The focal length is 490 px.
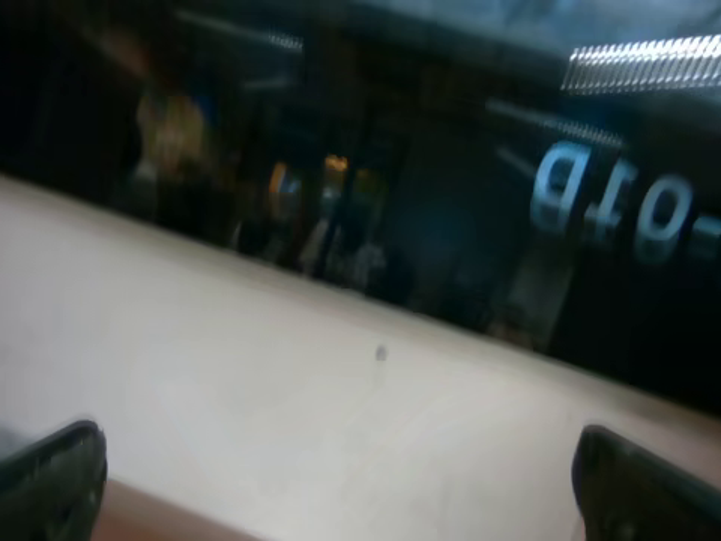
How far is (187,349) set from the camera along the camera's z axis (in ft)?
2.17

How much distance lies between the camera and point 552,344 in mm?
623

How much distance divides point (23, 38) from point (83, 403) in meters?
0.53

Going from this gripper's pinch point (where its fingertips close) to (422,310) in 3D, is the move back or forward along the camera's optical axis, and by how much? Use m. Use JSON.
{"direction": "forward", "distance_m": 0.540}

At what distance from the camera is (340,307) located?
0.64 meters

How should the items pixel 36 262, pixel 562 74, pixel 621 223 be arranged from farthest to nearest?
1. pixel 36 262
2. pixel 621 223
3. pixel 562 74

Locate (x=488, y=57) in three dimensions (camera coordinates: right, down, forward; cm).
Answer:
(15.5, -25.8, 59.7)

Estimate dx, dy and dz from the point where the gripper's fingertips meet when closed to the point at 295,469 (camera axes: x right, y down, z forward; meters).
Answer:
(-0.084, 0.235, 0.562)

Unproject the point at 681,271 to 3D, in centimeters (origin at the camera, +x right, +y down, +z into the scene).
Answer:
(38.9, 0.1, 60.8)

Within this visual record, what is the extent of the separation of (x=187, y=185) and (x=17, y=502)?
636 millimetres

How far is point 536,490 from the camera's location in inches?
24.83

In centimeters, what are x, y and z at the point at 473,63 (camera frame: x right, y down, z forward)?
(14.0, -25.6, 60.8)

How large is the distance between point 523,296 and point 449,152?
0.20 m

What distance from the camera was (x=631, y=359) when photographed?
61.6 cm

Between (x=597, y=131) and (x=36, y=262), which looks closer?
(x=597, y=131)

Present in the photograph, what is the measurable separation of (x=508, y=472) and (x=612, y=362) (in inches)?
7.47

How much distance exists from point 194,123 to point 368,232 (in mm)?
280

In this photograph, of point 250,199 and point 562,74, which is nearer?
point 562,74

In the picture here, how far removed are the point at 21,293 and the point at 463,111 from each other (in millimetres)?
664

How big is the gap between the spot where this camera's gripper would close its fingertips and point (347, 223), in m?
0.55

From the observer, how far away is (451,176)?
62.6cm

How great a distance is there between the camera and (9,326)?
68.1 cm

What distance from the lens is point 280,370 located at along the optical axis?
0.65 meters

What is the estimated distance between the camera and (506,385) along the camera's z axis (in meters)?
0.63

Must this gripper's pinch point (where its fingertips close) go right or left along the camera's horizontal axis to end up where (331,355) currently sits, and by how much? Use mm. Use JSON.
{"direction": "left", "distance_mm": 35}

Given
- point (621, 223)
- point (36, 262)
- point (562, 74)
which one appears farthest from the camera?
point (36, 262)
